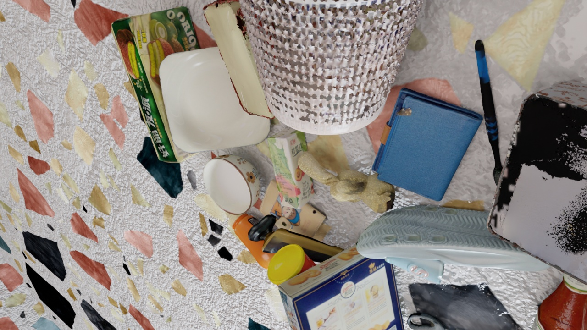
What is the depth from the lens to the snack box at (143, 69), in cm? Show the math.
Edges: (143, 14), (190, 157)
Actual size across the line of sight ≈ 25.4 cm
Size in the image = √((190 − 143)² + (157 − 14)²) = 151 px
Focal length ≈ 420 px
Depth = focal length × actual size ÷ size in the image = 420 × 25.4 ÷ 151 = 70.6 cm
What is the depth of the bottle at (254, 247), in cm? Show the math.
Edges: (227, 213), (268, 264)
Actual size across the line of sight ≈ 12.6 cm
Size in the image = √((268 − 227)² + (264 − 213)²) = 65 px
Depth = focal length × actual size ÷ size in the image = 420 × 12.6 ÷ 65 = 81.4 cm
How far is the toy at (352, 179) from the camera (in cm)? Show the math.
Edges: (297, 164), (395, 195)
Actual size across the line of sight ≈ 15.2 cm
Size in the image = √((395 − 297)² + (195 − 164)²) = 103 px
Depth = focal length × actual size ÷ size in the image = 420 × 15.2 ÷ 103 = 62.0 cm
